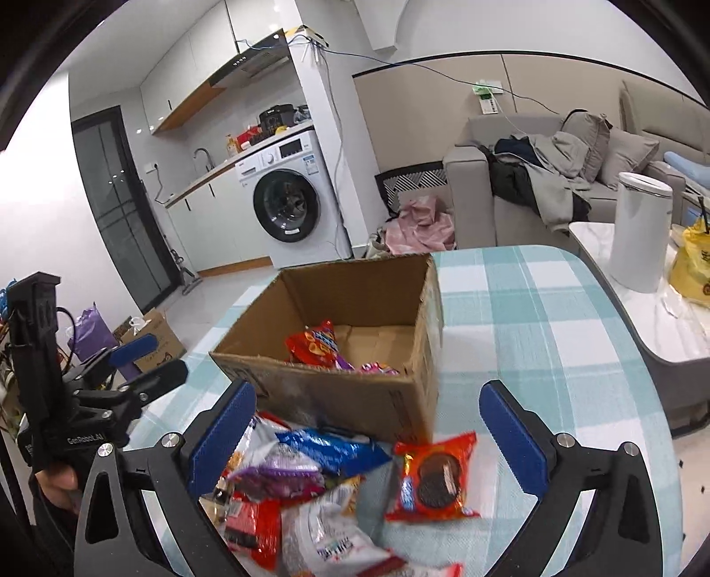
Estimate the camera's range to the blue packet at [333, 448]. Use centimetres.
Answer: It's roughly 18.4 centimetres from the lens.
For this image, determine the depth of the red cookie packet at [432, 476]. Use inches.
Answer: I'd say 6.5 inches.
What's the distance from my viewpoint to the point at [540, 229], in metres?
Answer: Maybe 1.210 metres.
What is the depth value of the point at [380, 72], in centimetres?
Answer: Maybe 167.4 centimetres.
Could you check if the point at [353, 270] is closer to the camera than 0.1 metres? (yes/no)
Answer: no
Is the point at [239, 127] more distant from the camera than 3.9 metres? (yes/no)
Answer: no
